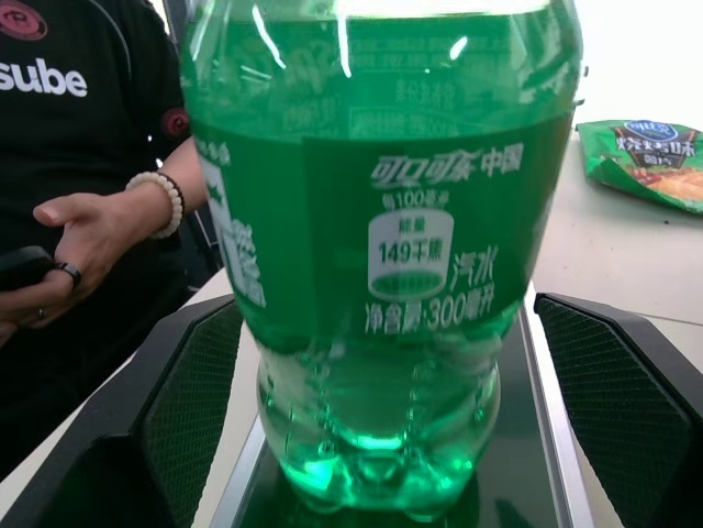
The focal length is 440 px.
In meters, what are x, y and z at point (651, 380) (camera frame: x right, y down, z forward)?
(0.044, 0.017, 0.063)

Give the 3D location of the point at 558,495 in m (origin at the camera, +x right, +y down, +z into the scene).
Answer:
(0.053, 0.058, 0.109)

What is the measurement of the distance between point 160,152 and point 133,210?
22.1 cm

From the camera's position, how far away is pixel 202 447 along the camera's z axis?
2.88 inches

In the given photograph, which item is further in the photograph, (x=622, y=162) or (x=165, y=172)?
(x=165, y=172)

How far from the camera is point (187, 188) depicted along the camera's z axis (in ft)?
1.674

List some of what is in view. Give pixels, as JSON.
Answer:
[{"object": "bottle", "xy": [385, 252]}]

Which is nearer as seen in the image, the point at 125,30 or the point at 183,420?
the point at 183,420

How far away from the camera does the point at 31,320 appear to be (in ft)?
1.223

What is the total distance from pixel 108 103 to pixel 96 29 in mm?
87

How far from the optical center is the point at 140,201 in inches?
17.60

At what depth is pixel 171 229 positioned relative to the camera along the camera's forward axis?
49.4 centimetres

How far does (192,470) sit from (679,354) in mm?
79

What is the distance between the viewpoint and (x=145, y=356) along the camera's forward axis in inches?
2.65

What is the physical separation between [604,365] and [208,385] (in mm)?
69

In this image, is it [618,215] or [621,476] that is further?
[618,215]

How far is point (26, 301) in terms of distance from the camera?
34.3 cm

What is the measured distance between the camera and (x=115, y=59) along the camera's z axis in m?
0.538
